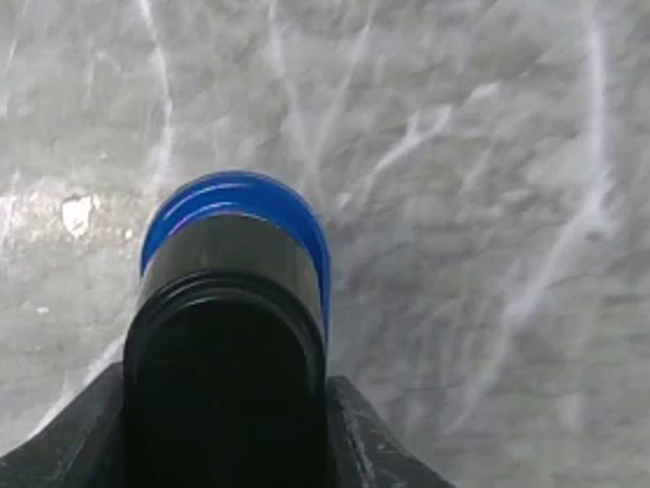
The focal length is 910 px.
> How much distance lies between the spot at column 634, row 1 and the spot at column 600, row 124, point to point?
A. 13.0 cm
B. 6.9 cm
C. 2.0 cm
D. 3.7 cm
D
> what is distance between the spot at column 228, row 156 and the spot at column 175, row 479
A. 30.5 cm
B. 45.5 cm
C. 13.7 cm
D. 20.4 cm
C
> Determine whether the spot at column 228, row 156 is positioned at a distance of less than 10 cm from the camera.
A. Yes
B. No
B
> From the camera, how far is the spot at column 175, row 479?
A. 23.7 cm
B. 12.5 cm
B
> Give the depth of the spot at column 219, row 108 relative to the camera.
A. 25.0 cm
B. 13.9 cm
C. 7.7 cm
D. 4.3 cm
A
